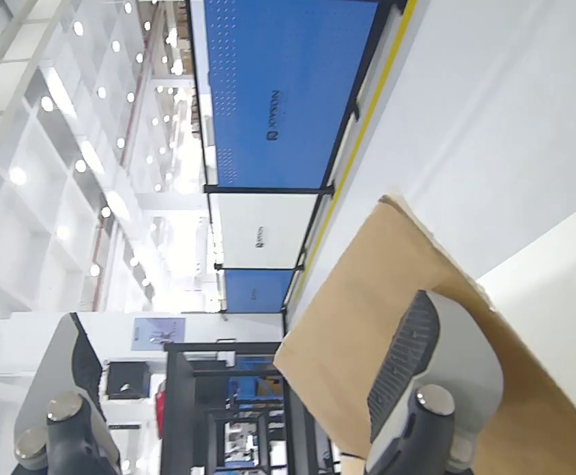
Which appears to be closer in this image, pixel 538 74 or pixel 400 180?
pixel 538 74

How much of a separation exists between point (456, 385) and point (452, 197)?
1572 millimetres

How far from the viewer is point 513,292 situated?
0.325 metres

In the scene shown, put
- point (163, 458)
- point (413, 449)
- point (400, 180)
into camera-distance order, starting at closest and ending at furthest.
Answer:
point (413, 449)
point (163, 458)
point (400, 180)

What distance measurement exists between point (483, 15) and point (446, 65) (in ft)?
0.830

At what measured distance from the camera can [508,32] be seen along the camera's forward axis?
118.2 centimetres

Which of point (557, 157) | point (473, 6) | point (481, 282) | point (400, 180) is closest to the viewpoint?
point (481, 282)

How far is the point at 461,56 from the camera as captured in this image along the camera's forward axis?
1.432 metres

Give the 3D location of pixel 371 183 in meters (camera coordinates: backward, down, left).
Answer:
(-2.347, -0.338, -0.558)

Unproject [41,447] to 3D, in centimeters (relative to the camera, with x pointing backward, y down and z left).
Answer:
(-6.4, 4.8, 5.6)

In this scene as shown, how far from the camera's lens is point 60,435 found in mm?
61

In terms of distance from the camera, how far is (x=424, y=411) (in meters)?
0.069

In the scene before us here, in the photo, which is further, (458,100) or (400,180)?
(400,180)

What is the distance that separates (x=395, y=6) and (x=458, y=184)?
3.892ft

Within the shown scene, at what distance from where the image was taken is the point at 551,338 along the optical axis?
28.0 cm

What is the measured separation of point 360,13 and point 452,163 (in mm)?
1111

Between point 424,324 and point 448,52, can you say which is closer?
point 424,324

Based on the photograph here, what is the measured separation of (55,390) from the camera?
0.243 feet

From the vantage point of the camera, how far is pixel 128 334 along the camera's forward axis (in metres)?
3.662

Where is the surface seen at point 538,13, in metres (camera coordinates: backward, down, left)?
(-1.057, -0.675, -0.754)

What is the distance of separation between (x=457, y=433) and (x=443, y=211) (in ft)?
5.273

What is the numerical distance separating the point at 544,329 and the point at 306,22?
84.94 inches

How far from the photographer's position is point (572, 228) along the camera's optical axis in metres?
0.272
